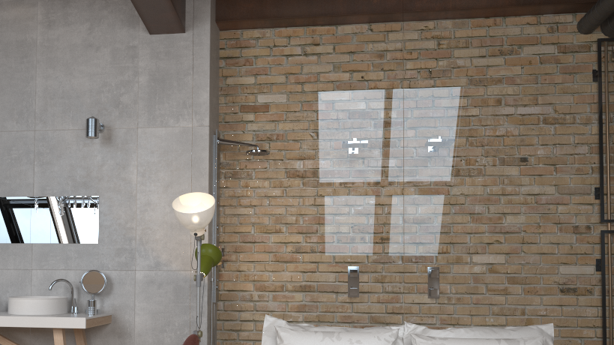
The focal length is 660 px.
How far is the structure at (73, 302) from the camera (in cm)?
517.3
